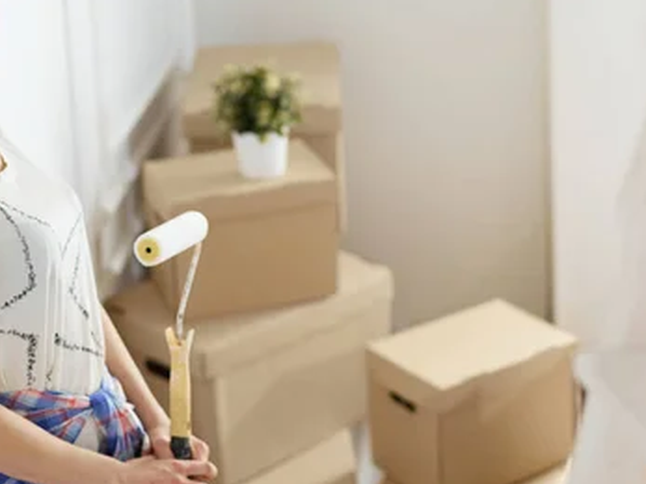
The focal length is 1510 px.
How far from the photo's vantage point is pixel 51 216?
5.95 ft

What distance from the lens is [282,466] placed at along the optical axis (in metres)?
2.79

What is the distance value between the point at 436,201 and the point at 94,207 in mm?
1029

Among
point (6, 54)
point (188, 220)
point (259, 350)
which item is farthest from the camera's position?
point (259, 350)

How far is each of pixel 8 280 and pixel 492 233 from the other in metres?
2.02

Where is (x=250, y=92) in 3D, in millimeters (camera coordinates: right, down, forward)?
(-133, -275, 2768)

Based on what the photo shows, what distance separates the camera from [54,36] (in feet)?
8.42

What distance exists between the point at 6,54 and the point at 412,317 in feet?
5.30

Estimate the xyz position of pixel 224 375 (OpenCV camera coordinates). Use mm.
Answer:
(-174, 235, 2656)

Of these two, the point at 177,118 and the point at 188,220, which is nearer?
the point at 188,220

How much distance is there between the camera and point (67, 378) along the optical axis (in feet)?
6.04

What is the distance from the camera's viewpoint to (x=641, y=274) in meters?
1.19

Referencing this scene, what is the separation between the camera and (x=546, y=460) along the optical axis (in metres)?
2.67

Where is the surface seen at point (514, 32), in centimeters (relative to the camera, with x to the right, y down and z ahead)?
(44, -48, 346)

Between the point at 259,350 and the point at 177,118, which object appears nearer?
the point at 259,350

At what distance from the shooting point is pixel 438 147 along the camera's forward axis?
3552 mm

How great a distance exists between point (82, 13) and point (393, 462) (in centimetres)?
98

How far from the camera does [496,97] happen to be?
3.50 m

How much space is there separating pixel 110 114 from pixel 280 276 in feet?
1.58

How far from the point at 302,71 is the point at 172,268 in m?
0.64

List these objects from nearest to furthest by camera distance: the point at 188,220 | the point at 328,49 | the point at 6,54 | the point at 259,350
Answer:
1. the point at 188,220
2. the point at 6,54
3. the point at 259,350
4. the point at 328,49

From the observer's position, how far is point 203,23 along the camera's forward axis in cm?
352

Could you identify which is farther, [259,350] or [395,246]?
[395,246]
